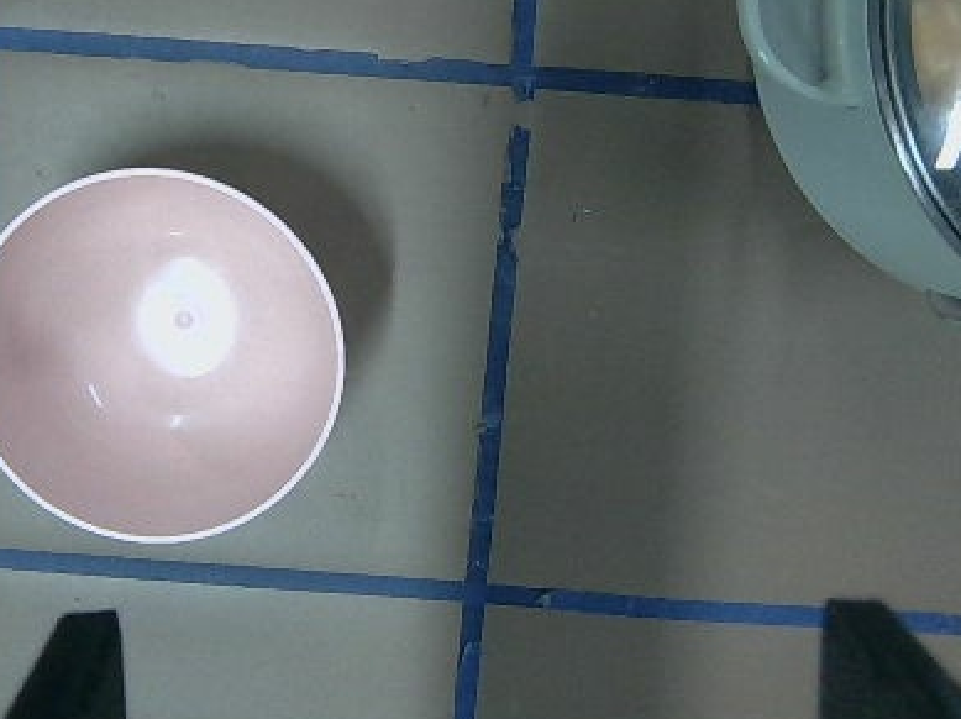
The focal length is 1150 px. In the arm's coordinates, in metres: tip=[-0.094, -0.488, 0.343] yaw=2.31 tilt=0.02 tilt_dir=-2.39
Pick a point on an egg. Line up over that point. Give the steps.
Egg: pixel (942, 35)
Where the gripper would land: (409, 280)
Gap right in the picture ~ 0.192 m
Gap up in the picture ~ 0.098 m
Picture right, in the arm's axes = (cos(yaw), sin(yaw)) = (cos(2.31), sin(2.31)) = (-0.674, 0.739)
Picture up, in the arm's axes = (-sin(yaw), cos(yaw)) = (-0.739, -0.674)
Move = gap right * picture right + gap up * picture up = 0.192 * (-0.674, 0.739) + 0.098 * (-0.739, -0.674) = (-0.202, 0.076) m
Target = tip + move = (-0.094, -0.488) + (-0.202, 0.076) = (-0.296, -0.412) m
Length of the move = sqrt((-0.202)**2 + 0.076**2) = 0.216 m
Already lined up (within 0.02 m)? 0.216 >= 0.02, so no
